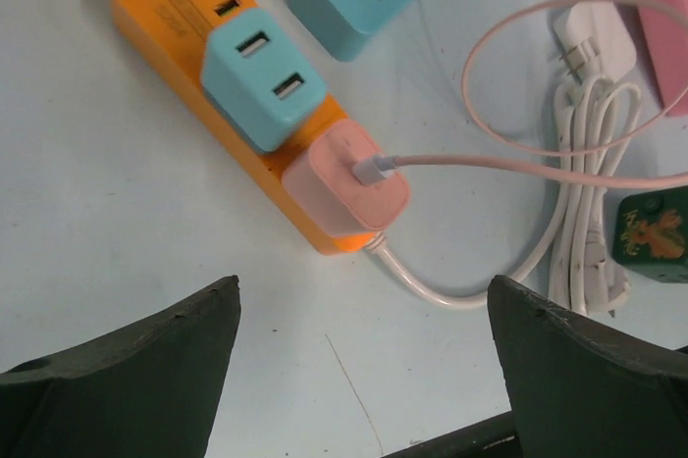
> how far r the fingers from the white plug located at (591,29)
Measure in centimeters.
28.9
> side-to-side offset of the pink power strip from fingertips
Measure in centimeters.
right: 24.7
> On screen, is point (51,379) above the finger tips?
no
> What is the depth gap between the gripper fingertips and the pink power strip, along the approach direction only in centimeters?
24.0
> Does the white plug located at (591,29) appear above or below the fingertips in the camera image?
above
